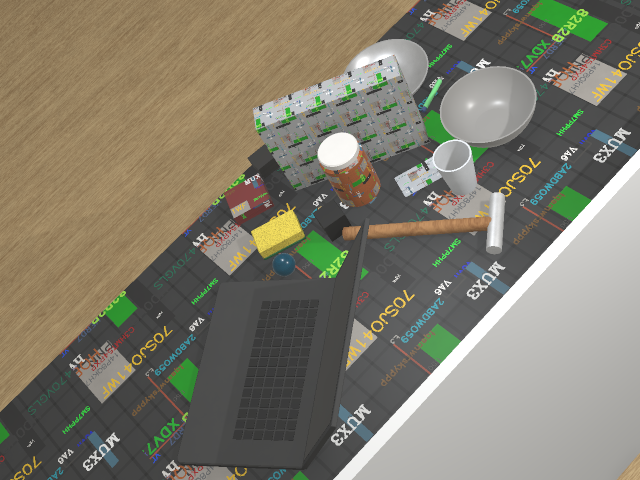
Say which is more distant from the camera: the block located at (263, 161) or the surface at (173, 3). surface at (173, 3)
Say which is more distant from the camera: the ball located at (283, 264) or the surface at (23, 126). surface at (23, 126)
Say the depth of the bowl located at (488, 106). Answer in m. 1.86
